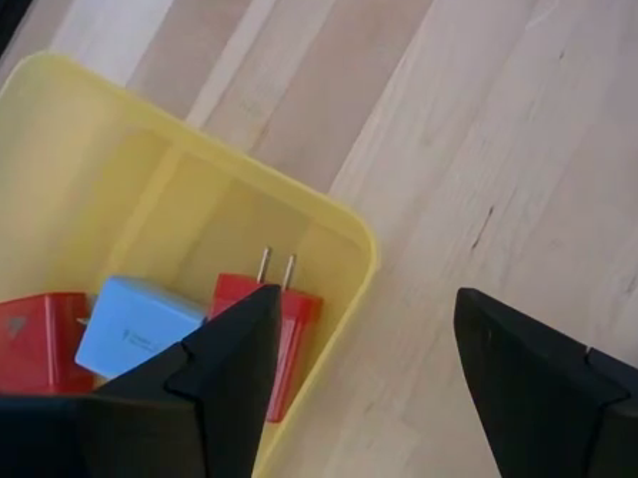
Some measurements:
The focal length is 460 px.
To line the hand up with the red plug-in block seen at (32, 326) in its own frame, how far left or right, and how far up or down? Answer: Move the gripper 15.5 cm to the left and 6.9 cm down.
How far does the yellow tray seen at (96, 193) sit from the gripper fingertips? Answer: 21.2 cm.
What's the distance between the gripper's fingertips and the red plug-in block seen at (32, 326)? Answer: Estimated at 19.7 cm.
